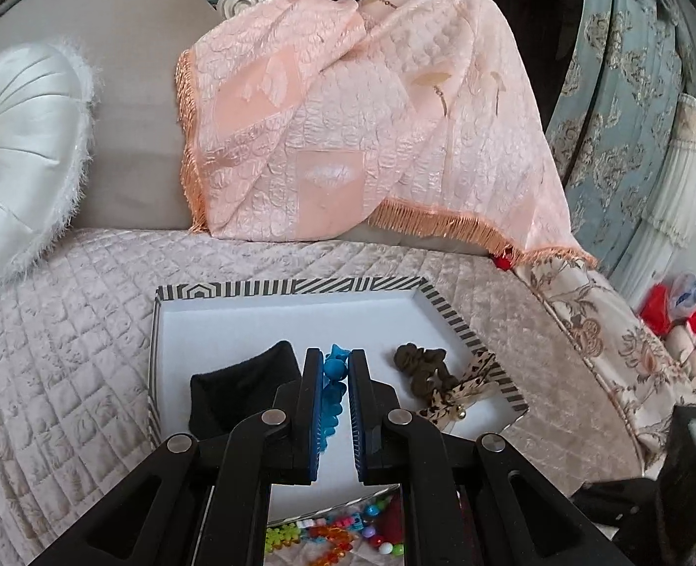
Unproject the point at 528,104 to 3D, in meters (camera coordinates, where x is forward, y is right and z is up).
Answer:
(0.576, 0.461, 0.450)

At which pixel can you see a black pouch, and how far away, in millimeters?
[243,384], 196 millimeters

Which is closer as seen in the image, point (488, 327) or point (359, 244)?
point (488, 327)

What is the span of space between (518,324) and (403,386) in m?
0.279

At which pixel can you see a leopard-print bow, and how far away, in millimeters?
(466, 389), 278 millimeters

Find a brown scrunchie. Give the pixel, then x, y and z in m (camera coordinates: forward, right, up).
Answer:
(424, 367), at (0.286, 0.075, -0.082)

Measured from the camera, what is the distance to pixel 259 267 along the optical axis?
0.389m

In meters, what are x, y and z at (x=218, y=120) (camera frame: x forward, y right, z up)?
(0.339, -0.169, 0.217)

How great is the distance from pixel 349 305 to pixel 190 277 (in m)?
0.196

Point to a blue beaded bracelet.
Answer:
(335, 384)

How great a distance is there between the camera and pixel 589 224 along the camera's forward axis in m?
0.886

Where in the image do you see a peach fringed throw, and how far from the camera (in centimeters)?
[362,111], 41.5 centimeters

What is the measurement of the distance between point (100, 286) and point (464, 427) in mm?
430

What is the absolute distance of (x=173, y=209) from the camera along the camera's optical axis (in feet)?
1.357

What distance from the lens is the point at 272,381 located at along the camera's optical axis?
0.207 m

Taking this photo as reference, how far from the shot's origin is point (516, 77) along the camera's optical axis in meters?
0.526

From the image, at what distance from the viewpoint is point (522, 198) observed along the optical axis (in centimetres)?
58.5

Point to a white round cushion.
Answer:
(11, 161)

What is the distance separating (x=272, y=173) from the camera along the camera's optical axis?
1.371 feet

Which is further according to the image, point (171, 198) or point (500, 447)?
point (171, 198)

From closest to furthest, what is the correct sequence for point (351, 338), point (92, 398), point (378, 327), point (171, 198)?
point (92, 398) < point (351, 338) < point (378, 327) < point (171, 198)

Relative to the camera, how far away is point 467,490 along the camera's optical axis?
2.42 inches

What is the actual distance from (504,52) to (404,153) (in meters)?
0.447
